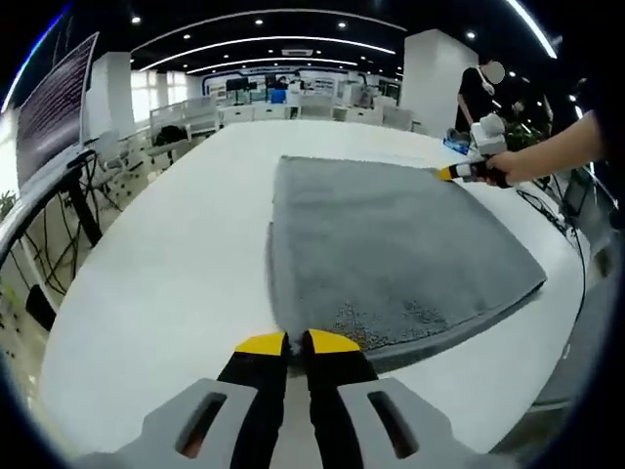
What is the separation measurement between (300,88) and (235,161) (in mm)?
3272

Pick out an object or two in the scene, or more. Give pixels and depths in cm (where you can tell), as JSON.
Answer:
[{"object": "grey towel", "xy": [391, 244], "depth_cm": 18.6}, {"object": "white table", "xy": [176, 264], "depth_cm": 16.9}, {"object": "monitor", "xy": [49, 117]}, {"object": "person", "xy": [477, 90]}]

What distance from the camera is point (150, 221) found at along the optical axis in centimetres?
22.3

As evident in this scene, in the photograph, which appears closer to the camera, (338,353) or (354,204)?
(338,353)

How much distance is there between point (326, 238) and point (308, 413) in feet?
0.475

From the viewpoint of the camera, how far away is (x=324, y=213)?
0.224 meters

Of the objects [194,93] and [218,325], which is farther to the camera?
[194,93]

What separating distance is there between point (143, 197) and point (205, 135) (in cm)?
248.1

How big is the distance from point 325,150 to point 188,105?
8.514ft

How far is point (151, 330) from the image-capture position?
11.4 centimetres

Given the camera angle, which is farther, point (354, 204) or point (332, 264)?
point (354, 204)

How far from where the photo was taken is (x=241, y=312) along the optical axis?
0.138m

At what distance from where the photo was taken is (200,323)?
12.7 cm

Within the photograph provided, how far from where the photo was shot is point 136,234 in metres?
0.201

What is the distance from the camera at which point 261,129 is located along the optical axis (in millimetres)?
703

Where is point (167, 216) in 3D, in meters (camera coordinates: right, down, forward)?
(-0.185, -0.028, 0.231)

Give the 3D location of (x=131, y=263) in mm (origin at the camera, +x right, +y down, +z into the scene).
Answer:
(-190, 28, 164)

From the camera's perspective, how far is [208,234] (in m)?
0.205
